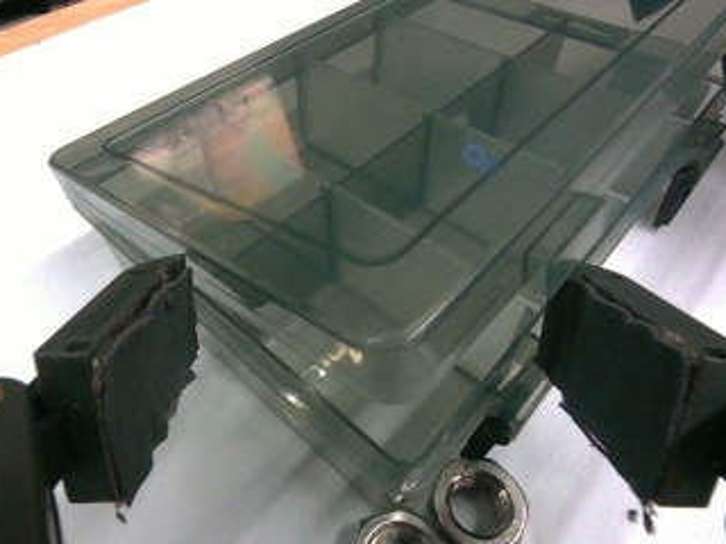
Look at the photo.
**Compute the depth of point <41, 406> in camera coordinates. (Unit: centimetres)**
Somewhere near 6 cm.

**Compute the depth of point <76, 159> in camera coordinates. (Unit: centimetres)**
Somewhere near 14 cm.

**Compute the depth of point <570, 502> in camera coordinates. (Unit: centimetres)**
Somewhere near 13 cm.

**Compute the depth of point <513, 66> in camera coordinates. (Unit: centimetres)**
Somewhere near 19 cm.

**Compute the depth of point <1, 130> in camera coordinates. (Unit: centimetres)**
Somewhere near 23 cm.

